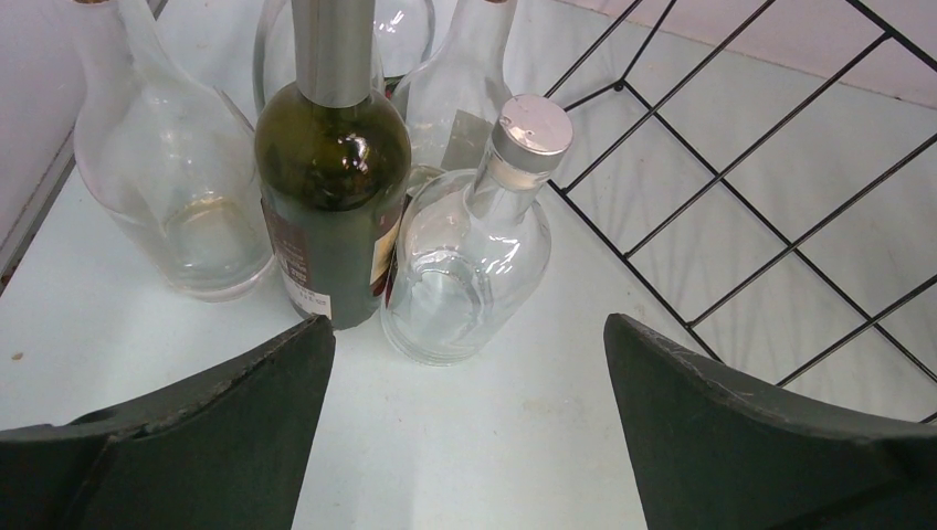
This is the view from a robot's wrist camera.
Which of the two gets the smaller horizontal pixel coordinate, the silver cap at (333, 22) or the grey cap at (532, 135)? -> the silver cap
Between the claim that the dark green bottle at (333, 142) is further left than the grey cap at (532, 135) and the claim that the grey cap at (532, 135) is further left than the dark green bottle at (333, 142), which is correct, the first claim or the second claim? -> the first claim
